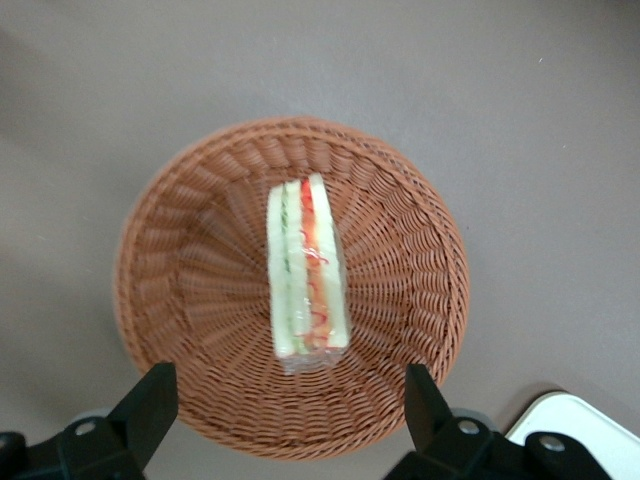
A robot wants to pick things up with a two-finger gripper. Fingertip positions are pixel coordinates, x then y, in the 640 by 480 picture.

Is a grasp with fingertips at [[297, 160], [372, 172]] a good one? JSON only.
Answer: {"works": false, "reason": "misses"}

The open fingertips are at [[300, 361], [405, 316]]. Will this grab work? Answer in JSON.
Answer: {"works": false, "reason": "finger_hits_object"}

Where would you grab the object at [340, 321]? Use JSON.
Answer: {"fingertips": [[244, 292], [370, 269]]}

